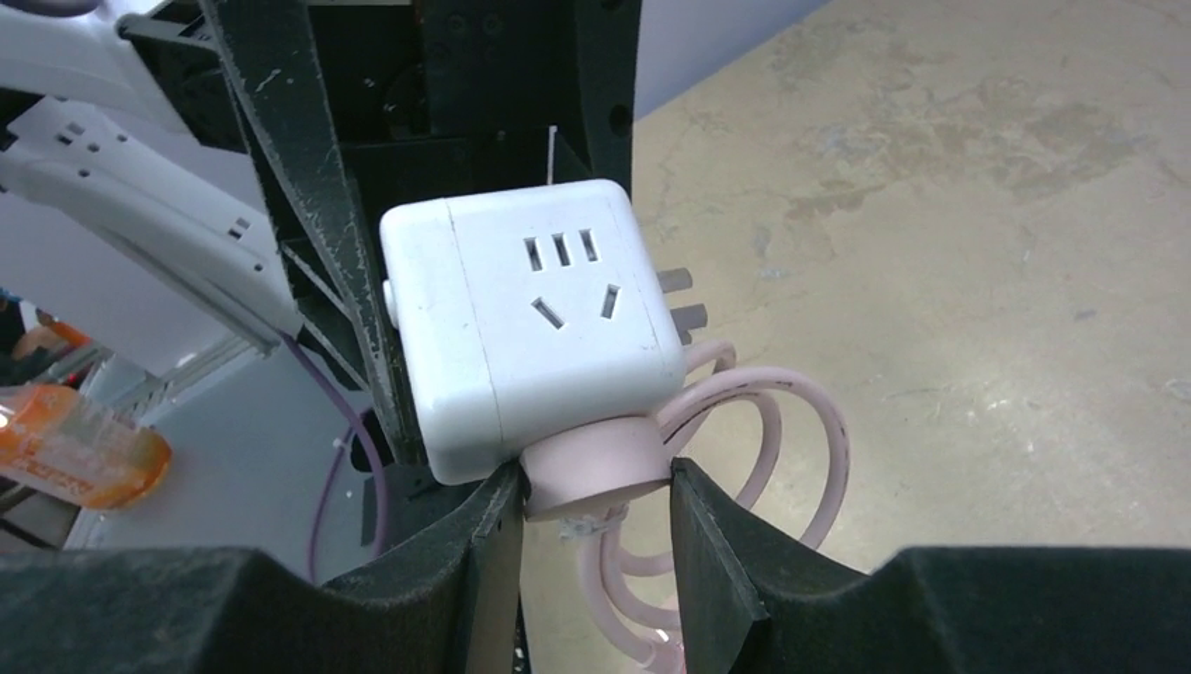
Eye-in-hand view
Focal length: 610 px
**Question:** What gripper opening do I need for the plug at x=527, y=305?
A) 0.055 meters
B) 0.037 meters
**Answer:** A

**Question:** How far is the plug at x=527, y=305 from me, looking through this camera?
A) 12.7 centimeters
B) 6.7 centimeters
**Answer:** A

